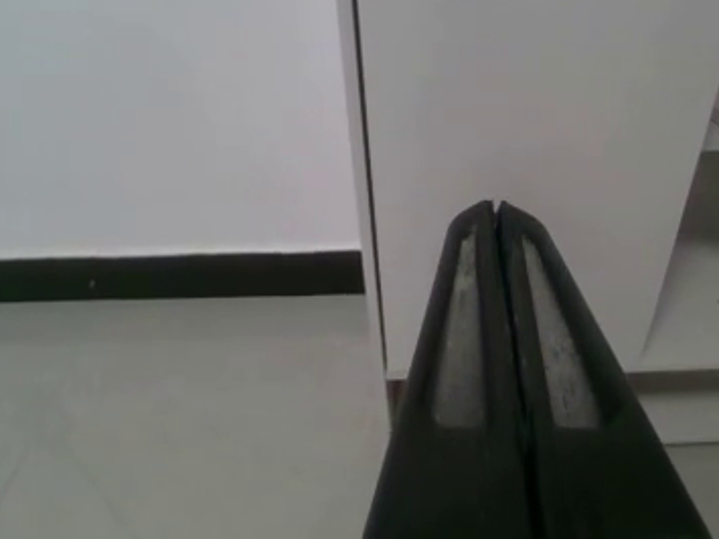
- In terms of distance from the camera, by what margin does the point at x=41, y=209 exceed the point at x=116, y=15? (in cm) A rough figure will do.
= 15
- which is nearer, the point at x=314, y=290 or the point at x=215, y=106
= point at x=215, y=106
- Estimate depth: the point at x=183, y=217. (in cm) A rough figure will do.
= 76
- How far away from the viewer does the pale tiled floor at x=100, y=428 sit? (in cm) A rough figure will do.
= 71
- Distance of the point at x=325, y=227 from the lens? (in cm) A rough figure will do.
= 75
